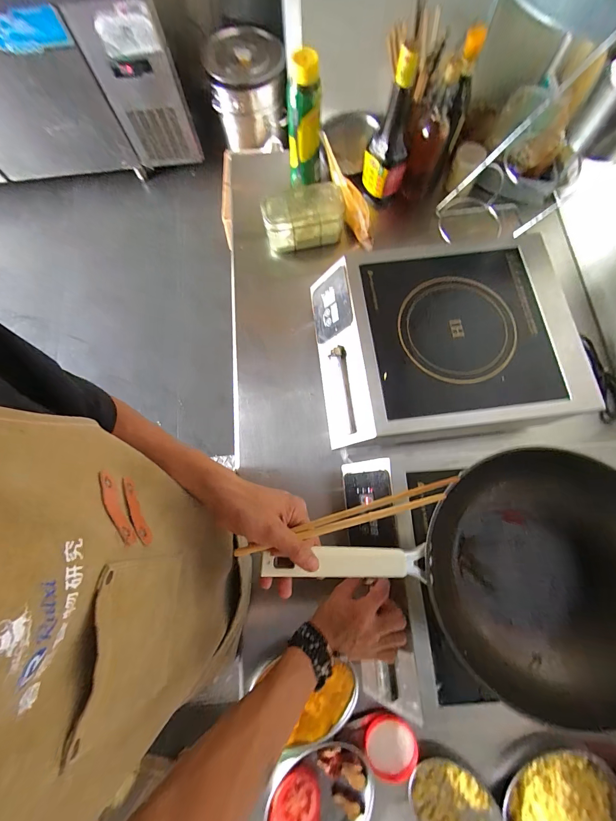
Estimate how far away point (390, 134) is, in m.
0.642
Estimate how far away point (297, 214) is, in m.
0.696
